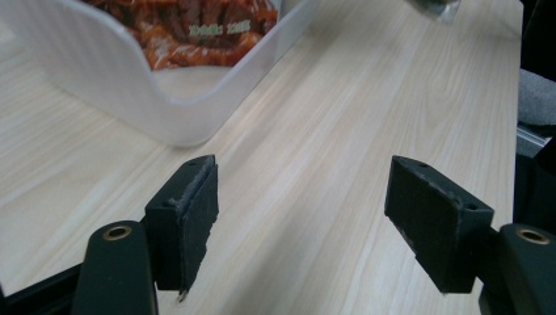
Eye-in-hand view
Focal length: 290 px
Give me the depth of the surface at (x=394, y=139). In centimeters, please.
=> 21.8 centimeters
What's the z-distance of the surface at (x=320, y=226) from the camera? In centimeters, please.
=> 17.0 centimeters
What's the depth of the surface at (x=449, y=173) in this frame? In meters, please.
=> 0.206 meters
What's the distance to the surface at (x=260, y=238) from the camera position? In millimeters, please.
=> 161 millimeters
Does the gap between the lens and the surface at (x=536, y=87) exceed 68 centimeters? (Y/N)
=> Y
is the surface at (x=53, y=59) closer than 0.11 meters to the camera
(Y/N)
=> N
